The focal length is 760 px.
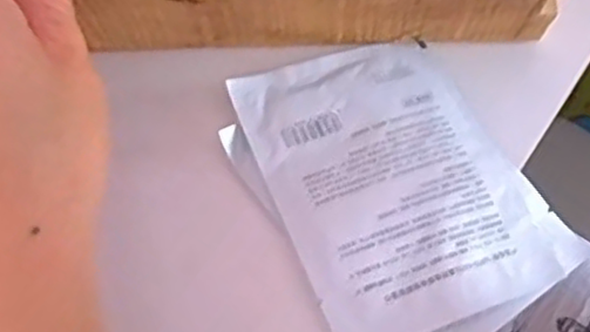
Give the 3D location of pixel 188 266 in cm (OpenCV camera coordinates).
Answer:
(-4.1, 3.9, 29.4)

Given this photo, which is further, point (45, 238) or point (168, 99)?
point (168, 99)

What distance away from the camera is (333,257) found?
0.942 feet

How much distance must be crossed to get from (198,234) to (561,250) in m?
0.144

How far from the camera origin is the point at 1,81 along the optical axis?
21.7cm

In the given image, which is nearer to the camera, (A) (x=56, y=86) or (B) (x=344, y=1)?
(A) (x=56, y=86)

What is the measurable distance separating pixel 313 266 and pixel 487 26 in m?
0.134

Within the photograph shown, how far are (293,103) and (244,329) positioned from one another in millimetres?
96

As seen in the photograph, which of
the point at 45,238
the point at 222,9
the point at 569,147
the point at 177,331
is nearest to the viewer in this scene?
the point at 45,238

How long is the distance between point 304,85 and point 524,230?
0.109m

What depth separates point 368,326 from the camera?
0.910ft

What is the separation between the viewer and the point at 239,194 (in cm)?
30.6

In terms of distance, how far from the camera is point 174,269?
293 mm

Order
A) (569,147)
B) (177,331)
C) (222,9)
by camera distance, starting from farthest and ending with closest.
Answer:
(569,147)
(222,9)
(177,331)

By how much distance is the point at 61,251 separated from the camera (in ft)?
0.721

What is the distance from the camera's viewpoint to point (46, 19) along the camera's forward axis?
258 millimetres

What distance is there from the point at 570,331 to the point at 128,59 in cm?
36.7

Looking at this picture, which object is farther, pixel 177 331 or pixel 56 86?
pixel 177 331

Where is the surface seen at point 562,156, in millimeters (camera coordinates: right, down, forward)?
(419, -15, 1183)

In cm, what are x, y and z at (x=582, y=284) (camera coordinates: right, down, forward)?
(21.0, 8.7, 55.0)

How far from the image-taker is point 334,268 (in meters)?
0.285

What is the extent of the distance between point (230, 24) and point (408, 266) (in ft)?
0.416

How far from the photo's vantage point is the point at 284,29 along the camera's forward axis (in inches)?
12.97
